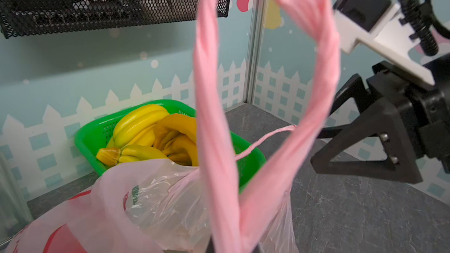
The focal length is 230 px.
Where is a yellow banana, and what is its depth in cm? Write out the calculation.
Location: (138, 113)
Edge pixels: (114, 128), (160, 105)
Size in the image = √((160 − 114)² + (128 − 105)²) = 51 px
Physical size ≈ 11.5 cm
Distance from the camera = focal length × physical size ÷ size in the image = 230 × 11.5 ÷ 51 = 51.9 cm
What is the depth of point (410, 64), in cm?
16.7
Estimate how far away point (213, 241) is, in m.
0.064
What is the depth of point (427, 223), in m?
0.491
